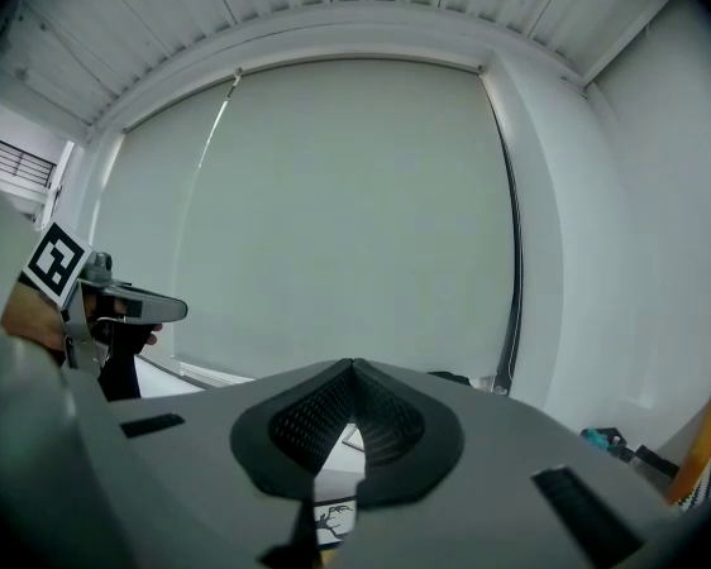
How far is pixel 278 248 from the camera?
762 mm

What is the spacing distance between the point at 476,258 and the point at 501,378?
2.096 ft

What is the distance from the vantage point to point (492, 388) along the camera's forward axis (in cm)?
79.3

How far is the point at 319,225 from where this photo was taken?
759 millimetres

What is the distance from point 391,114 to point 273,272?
0.947 m

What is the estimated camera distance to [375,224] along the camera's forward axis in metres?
0.759

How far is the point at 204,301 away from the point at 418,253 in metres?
0.992

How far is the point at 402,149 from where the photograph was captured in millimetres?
747

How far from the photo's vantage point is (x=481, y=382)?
0.806 meters

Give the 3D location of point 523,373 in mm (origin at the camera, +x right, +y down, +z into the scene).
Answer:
(775, 428, 684)

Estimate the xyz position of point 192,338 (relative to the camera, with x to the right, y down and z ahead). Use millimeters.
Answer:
(-796, 275, 768)

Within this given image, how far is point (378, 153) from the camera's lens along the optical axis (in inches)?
29.44

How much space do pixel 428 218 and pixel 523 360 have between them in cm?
80.7

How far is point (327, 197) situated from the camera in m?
0.755

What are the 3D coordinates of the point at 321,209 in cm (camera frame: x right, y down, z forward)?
(-14.1, -31.3, 75.7)

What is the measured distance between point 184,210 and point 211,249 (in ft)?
1.032

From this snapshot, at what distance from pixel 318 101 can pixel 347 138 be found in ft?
1.020

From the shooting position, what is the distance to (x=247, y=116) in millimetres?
744
